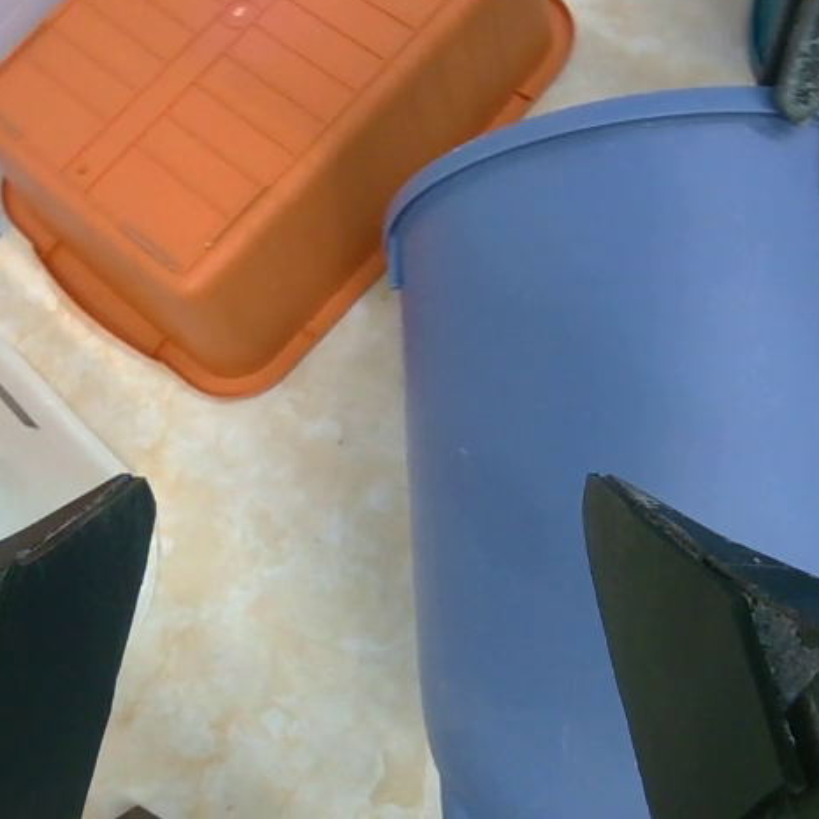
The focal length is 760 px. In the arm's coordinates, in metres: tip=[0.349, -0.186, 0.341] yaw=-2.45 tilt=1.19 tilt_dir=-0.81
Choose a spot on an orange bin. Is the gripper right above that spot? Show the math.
Orange bin: pixel (213, 115)
Where the gripper would land: (436, 571)
Error right in the picture ≈ -0.126 m
Error up in the picture ≈ 0.264 m
Picture right, in the arm's axes = (cos(yaw), sin(yaw)) = (cos(-2.45), sin(-2.45)) = (-0.770, -0.638)
Picture up, in the arm's axes = (-sin(yaw), cos(yaw)) = (0.638, -0.770)
Move = error right × picture right + error up × picture up = -0.126 × (-0.770, -0.638) + 0.264 × (0.638, -0.770) = (0.265, -0.123) m
New position = tip + move = (0.349, -0.186) + (0.265, -0.123) = (0.614, -0.309) m
Length of the move = √(0.265² + (-0.123)²) = 0.292 m
Lined up (within 0.02 m)? 0.292 ≥ 0.02, so no
